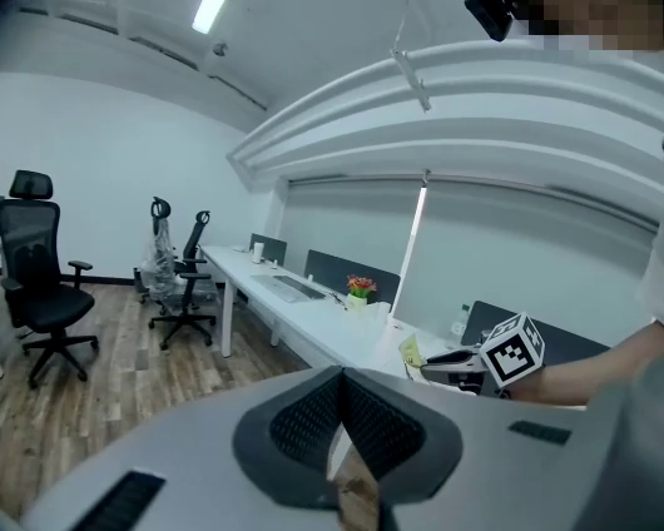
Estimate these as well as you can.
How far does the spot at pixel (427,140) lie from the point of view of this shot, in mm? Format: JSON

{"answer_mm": 1070}

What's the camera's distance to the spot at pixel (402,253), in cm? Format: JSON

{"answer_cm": 133.6}

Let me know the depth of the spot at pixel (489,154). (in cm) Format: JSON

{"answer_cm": 80.3}

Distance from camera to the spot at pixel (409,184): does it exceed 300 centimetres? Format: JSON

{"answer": false}

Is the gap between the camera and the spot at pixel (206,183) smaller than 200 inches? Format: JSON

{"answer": true}

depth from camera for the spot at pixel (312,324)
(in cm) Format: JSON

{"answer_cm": 73.0}

